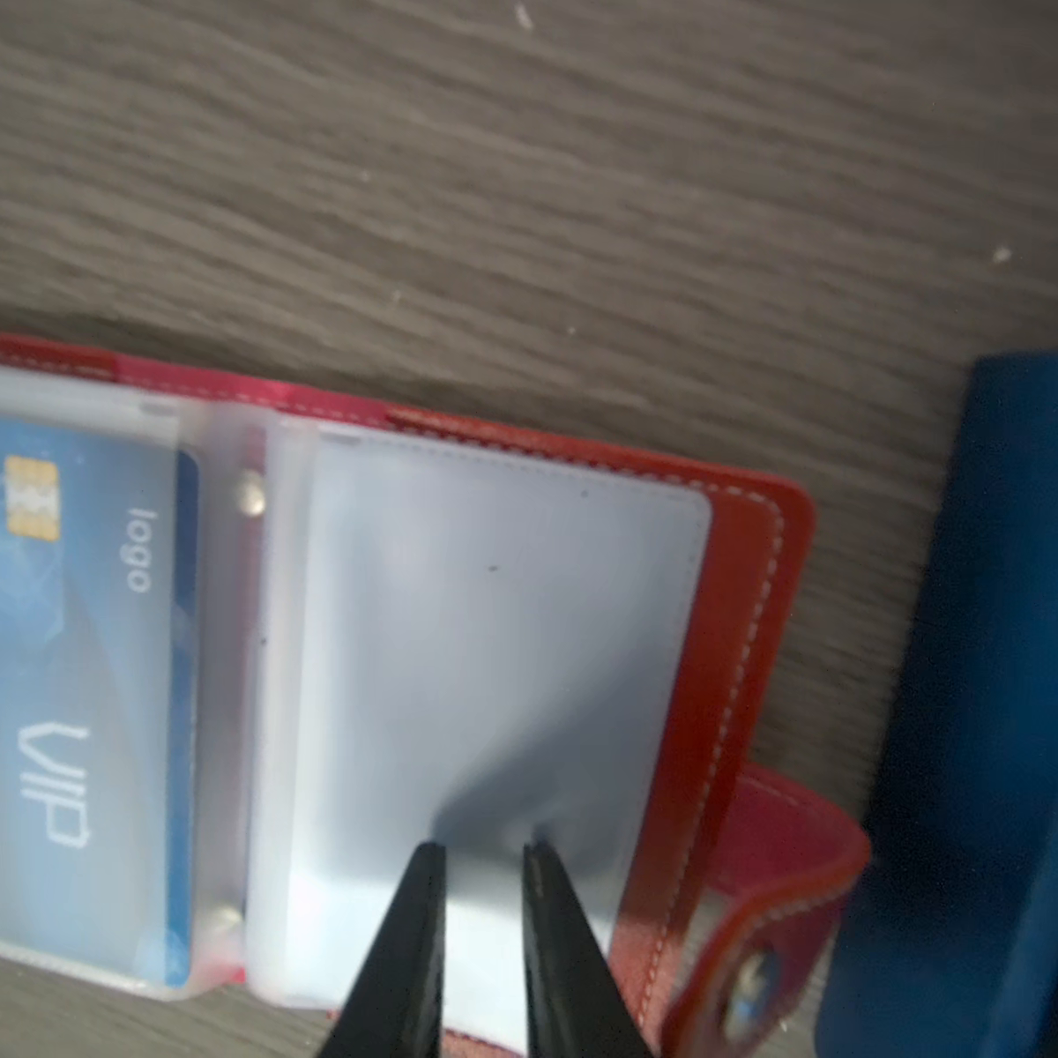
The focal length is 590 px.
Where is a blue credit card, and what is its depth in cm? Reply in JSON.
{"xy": [39, 526], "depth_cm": 8.0}
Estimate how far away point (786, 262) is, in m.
0.077
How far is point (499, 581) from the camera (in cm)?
7.8
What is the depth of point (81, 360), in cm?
9.1
